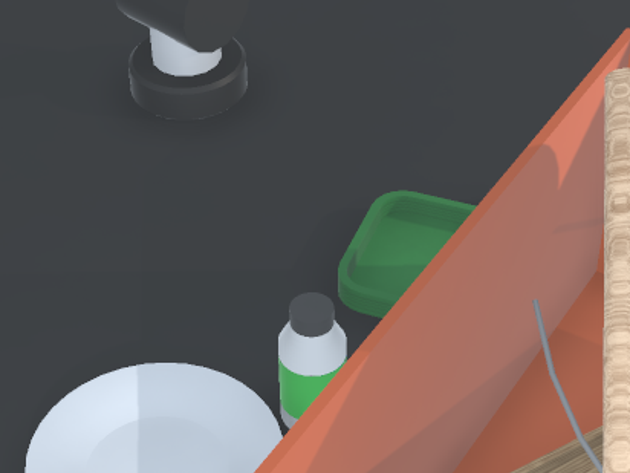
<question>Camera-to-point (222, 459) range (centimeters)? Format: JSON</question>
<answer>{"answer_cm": 101}</answer>
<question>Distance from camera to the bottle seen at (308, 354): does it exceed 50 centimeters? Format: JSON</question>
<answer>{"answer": true}</answer>
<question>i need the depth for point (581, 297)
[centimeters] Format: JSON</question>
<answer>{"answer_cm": 113}</answer>
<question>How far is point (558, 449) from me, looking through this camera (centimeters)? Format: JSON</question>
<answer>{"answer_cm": 100}</answer>
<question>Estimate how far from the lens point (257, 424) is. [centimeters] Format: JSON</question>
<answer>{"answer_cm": 102}</answer>
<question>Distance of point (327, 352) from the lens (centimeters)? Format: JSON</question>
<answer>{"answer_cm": 99}</answer>
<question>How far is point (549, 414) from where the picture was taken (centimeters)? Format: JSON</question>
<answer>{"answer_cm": 104}</answer>
